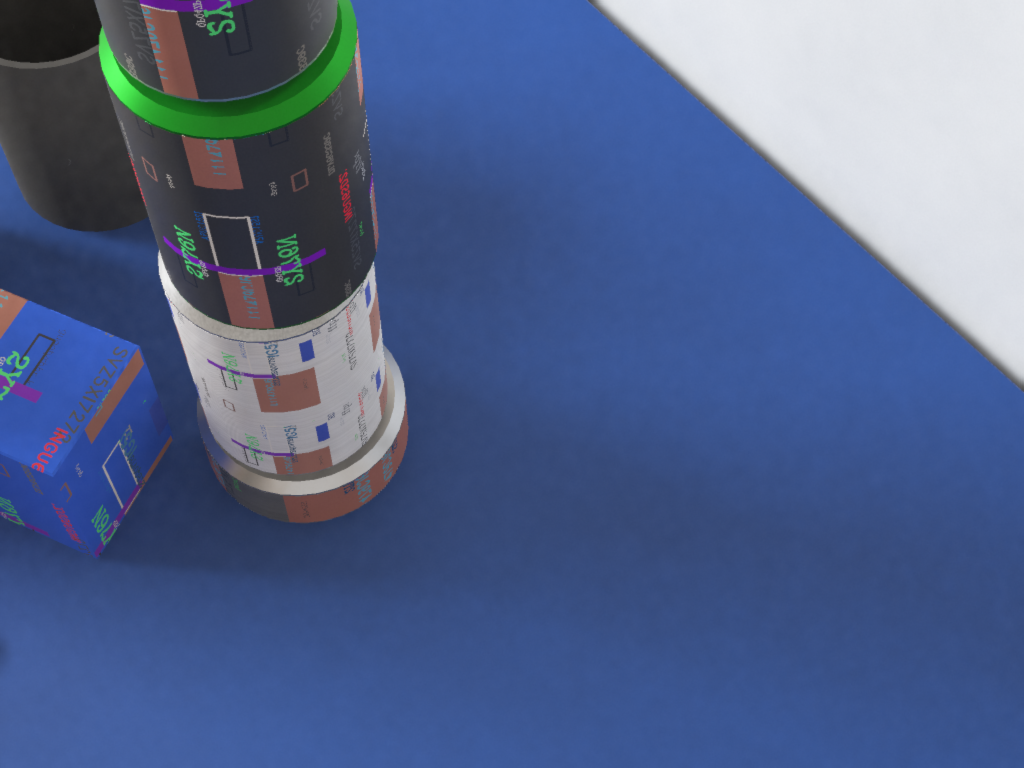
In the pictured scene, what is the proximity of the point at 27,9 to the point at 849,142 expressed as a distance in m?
0.367

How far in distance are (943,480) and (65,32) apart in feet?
1.431

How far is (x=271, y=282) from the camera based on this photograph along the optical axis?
0.505 meters

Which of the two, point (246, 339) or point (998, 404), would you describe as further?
point (998, 404)

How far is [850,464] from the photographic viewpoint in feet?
2.214

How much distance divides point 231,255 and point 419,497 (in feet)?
0.655

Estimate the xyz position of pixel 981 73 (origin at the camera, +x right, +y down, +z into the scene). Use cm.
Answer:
(18.0, -11.9, 61.2)

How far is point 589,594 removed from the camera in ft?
2.114

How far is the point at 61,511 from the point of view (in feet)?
2.014

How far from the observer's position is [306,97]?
44.5 centimetres

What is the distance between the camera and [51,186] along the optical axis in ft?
2.299

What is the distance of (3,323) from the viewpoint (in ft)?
2.011

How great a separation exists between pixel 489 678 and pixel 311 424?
0.410 feet

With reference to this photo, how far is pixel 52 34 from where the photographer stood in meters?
0.720

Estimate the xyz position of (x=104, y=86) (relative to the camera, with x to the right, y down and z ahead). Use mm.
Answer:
(-167, -122, 652)

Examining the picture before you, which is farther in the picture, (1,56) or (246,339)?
(1,56)
